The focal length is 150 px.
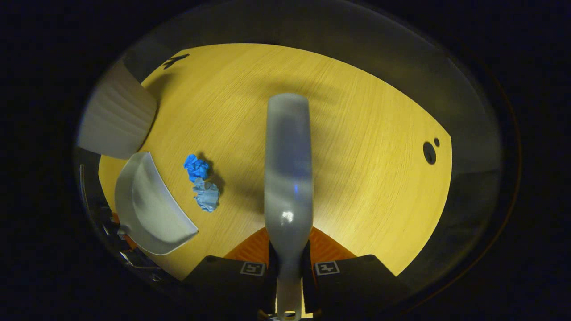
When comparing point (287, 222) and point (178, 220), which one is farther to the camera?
point (178, 220)

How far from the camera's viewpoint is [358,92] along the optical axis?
213mm

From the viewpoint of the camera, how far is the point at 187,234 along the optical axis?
0.171m

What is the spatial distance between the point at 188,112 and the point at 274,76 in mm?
178

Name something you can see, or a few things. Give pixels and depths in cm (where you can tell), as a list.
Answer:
- dustpan [149,204]
- grey broom [288,169]
- blue scraps [203,183]: 16.5 cm
- desktop [366,169]: 18.7 cm

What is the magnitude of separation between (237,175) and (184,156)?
104 millimetres

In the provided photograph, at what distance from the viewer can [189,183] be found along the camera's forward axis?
184 mm

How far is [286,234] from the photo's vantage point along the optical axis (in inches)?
3.46

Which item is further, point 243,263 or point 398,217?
point 398,217

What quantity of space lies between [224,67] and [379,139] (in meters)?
0.354

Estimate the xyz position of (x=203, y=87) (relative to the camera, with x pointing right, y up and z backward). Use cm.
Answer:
(-16.8, 17.7, -21.5)

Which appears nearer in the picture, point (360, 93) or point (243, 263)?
point (243, 263)

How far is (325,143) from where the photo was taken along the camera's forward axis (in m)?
0.194

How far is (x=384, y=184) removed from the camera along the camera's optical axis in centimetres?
18.3

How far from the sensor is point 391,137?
0.196 metres

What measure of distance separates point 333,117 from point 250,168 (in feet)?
0.497

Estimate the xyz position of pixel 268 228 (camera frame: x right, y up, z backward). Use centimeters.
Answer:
(-1.3, -5.3, -9.4)

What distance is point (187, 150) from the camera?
0.631 feet
